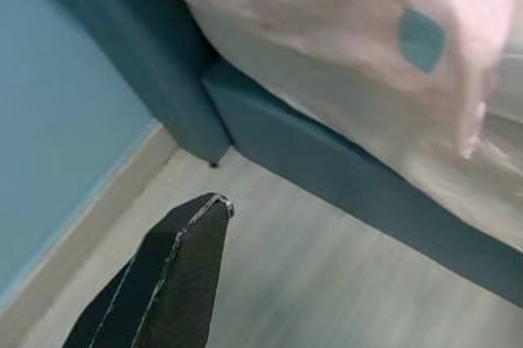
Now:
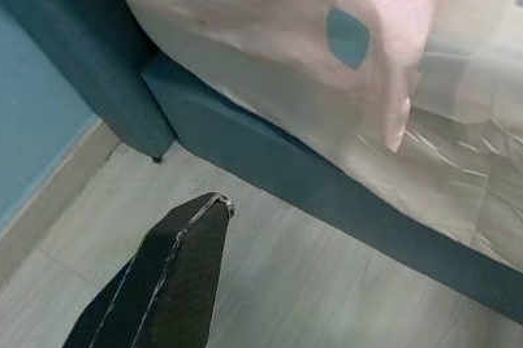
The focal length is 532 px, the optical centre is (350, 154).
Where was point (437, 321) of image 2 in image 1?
[498, 337]
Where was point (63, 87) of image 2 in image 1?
[126, 93]
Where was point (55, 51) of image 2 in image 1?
[120, 57]
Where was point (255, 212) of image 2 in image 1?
[310, 219]
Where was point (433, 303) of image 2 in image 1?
[494, 319]
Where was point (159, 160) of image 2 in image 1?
[215, 165]
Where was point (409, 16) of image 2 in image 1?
[487, 16]
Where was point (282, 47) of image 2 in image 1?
[350, 50]
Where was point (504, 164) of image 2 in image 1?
out of view
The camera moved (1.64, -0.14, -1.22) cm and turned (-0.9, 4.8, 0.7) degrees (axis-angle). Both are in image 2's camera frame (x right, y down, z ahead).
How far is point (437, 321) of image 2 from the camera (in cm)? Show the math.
Same point in image 1: (498, 337)
Lens distortion: small
Corrected for the turn = (498, 337) rotated by (0.9, -4.8, -0.7) degrees = (452, 323)
Shift in x = 452 - 437 = 15 px
Pixels from centre = 452 - 350 = 102 px
Depth = (focal length · move right - pixels from centre · move ahead) / shift = (532 · 1.64 - 102 · (-1.22)) / 15 = (872.48 - (-124.44)) / 15 = 996.92 / 15 = 66.5 cm
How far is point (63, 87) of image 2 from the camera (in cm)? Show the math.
Same point in image 1: (126, 93)
Lens distortion: small
Corrected for the turn = (126, 93) rotated by (0.9, -4.8, -0.7) degrees = (70, 85)
Shift in x = 70 - 63 = 7 px, too small to triangulate
Depth by eye ≈ 65.8 cm
